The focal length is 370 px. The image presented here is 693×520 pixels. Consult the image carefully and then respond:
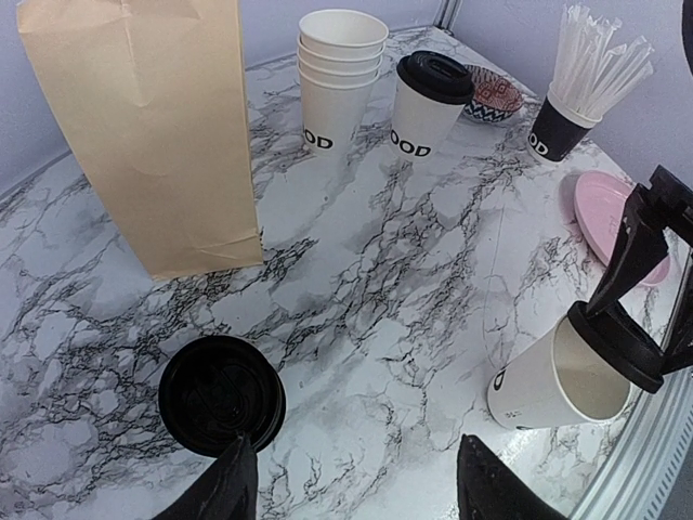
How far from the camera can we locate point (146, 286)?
0.32 meters

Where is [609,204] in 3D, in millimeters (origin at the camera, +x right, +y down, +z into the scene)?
(398, -98, 468)

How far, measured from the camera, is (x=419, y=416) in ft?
0.97

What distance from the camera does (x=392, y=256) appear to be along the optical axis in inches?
14.57

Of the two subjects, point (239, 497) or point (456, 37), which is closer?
point (239, 497)

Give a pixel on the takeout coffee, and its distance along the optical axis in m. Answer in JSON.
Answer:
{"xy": [428, 102], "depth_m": 0.345}

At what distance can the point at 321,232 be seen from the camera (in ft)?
1.22

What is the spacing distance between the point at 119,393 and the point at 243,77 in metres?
0.27

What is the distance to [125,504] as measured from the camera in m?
0.22

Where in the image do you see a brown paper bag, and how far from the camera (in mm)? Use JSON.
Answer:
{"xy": [153, 131], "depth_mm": 175}

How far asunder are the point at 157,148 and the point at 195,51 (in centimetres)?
6.7

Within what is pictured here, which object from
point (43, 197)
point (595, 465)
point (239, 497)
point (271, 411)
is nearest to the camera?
point (239, 497)

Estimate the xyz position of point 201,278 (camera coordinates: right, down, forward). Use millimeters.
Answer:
(-145, 11, 329)

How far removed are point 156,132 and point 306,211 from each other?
0.21 metres

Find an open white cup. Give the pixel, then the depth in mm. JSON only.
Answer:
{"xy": [547, 380], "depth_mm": 219}

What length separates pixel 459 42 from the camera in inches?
25.64

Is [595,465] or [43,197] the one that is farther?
[43,197]

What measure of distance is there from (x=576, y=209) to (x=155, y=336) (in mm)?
517

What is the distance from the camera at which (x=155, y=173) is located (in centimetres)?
20.2

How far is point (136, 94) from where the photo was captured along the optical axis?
0.15m
